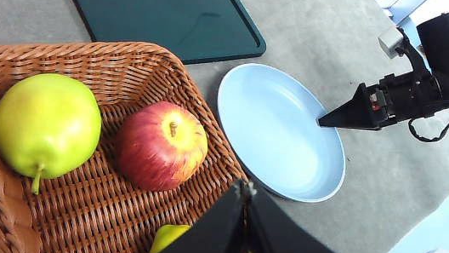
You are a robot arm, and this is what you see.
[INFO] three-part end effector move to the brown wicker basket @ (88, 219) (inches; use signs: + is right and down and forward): -4.8, 4.4, 5.6
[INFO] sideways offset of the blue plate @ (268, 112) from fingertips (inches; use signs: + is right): 1.2
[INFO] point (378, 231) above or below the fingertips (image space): below
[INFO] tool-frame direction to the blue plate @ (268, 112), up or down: down
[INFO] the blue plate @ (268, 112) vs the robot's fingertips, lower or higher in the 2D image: higher
